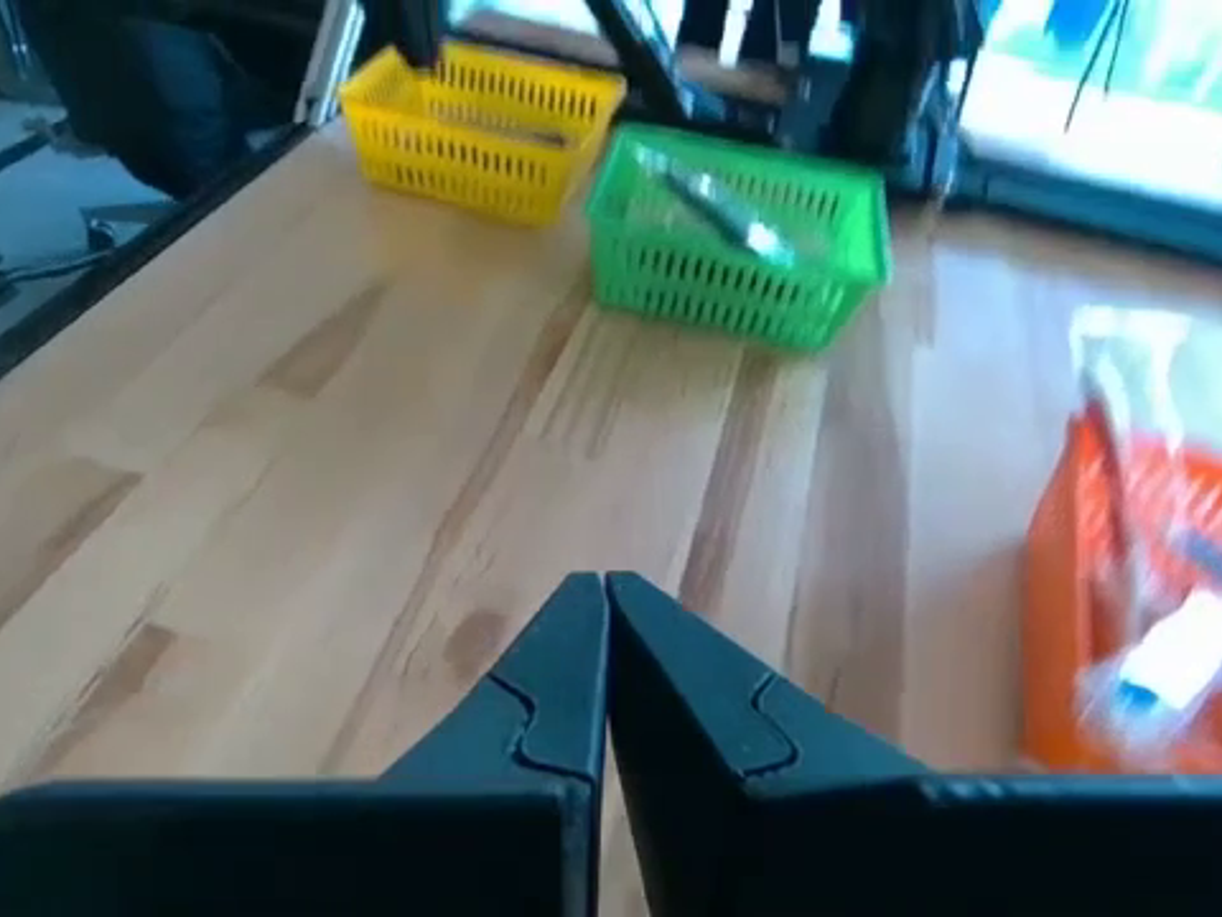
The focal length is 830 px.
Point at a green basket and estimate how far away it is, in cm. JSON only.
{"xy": [668, 271], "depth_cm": 42.7}
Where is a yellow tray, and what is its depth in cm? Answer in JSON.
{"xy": [523, 151], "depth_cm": 47.6}
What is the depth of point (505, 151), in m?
0.48
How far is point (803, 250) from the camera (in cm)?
47.9
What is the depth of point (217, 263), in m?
0.45
